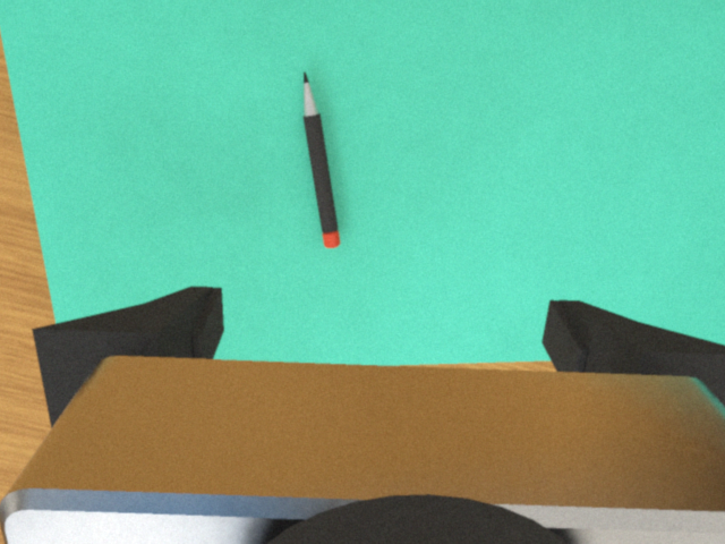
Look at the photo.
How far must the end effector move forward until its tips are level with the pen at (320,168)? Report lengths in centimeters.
approx. 15.7 cm
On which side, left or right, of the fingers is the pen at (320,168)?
left
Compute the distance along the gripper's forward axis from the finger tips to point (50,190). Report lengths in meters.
approx. 0.160 m
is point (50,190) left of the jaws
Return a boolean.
true
